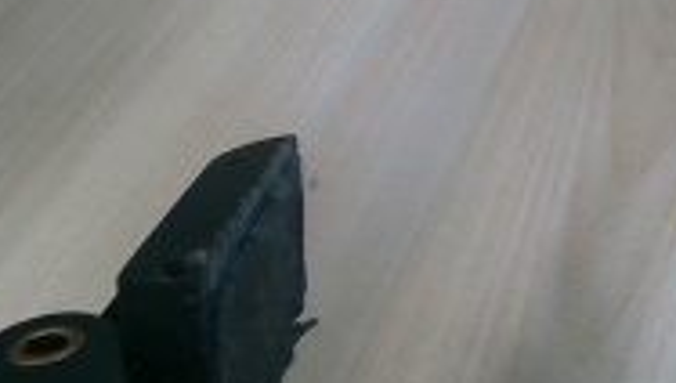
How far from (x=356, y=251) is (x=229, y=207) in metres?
0.079

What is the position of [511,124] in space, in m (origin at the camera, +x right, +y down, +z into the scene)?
(0.040, -0.015, 0.175)

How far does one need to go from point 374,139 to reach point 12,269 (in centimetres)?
7.7

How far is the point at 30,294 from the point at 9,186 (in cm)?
2.7

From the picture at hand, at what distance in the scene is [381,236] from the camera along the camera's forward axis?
16.3cm

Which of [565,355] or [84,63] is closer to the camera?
[565,355]

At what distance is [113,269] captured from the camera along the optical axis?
164mm

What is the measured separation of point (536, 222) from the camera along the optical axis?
161 millimetres

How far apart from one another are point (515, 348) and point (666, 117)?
0.068 m

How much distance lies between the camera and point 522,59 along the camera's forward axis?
7.28 inches

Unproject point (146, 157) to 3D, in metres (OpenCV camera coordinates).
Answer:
(-0.041, -0.008, 0.178)

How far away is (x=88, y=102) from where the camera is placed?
18.8 cm

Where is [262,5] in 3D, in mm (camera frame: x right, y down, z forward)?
(-18, -47, 200)

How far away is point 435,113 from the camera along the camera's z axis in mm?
178

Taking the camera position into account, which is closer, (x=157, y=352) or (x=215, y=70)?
(x=157, y=352)

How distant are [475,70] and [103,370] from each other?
13.4cm

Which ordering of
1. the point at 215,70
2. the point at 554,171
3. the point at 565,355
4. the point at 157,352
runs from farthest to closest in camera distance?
the point at 215,70 > the point at 554,171 > the point at 565,355 > the point at 157,352

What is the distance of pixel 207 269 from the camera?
7.4 cm

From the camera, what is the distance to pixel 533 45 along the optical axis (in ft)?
0.613

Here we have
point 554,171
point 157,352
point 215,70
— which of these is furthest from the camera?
point 215,70

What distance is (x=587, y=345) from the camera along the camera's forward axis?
0.146m

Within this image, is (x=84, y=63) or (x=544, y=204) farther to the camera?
(x=84, y=63)
